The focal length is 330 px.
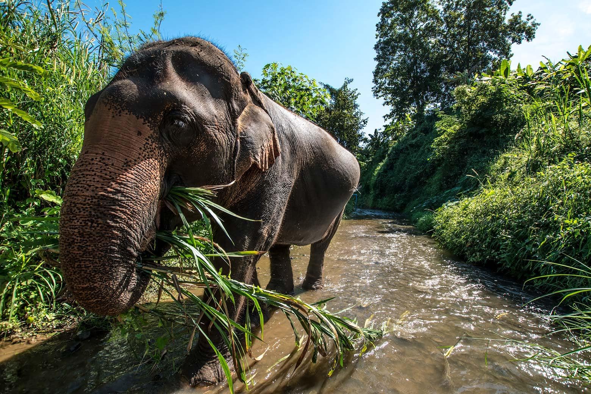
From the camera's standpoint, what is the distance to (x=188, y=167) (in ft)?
5.51

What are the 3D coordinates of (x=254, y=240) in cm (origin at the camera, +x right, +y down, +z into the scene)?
(-28, 29, 223)

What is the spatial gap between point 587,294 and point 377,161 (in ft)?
78.2

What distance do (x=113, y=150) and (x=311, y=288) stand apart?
3.06 m

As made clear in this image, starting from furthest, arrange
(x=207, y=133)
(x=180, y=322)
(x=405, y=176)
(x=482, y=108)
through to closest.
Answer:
(x=405, y=176) > (x=482, y=108) > (x=180, y=322) > (x=207, y=133)

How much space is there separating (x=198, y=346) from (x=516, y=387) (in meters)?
2.02

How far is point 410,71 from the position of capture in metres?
23.2

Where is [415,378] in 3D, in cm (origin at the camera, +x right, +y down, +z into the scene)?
(79, 120, 216)

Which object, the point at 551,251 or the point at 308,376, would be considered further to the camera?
the point at 551,251

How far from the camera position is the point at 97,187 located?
124 centimetres

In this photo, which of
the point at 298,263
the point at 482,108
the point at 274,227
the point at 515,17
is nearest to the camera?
the point at 274,227

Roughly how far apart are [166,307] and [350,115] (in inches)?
583

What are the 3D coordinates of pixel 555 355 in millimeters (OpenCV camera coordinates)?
(1823, 1114, 2297)

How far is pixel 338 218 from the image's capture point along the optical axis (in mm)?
4281

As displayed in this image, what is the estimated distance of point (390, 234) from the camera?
8070mm

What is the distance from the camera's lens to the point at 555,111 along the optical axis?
7.17m

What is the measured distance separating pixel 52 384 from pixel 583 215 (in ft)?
17.0

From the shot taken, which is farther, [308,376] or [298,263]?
[298,263]

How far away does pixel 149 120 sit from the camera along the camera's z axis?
1470 millimetres

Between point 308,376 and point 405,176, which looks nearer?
point 308,376

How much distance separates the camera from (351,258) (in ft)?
18.0

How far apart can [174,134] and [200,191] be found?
0.30 metres

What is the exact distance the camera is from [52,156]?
8.53 ft
